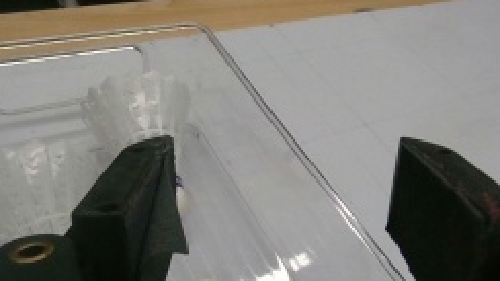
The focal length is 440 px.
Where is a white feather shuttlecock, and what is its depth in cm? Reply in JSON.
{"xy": [136, 109], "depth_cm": 23.7}
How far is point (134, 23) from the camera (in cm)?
41.3
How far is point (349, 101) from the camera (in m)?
0.36
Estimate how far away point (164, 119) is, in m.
0.24
